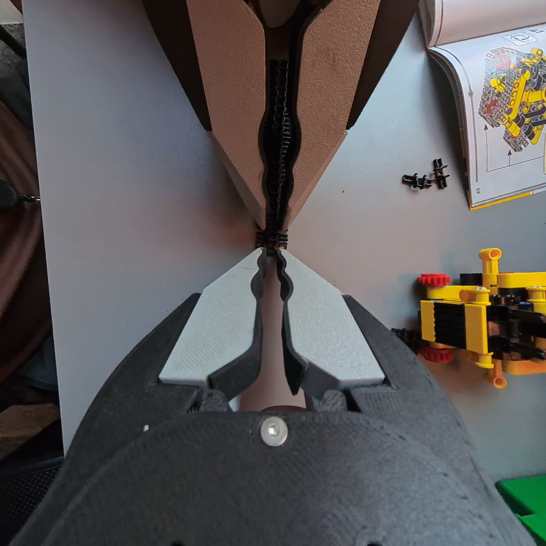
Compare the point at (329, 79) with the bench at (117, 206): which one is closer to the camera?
The point at (329, 79)
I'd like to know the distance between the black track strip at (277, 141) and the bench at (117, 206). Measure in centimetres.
11.2 centimetres
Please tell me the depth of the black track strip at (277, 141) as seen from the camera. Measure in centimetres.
15.1 centimetres
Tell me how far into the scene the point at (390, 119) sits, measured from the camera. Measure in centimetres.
16.2 centimetres
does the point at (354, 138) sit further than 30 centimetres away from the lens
No
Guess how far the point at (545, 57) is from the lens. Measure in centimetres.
15.2 centimetres
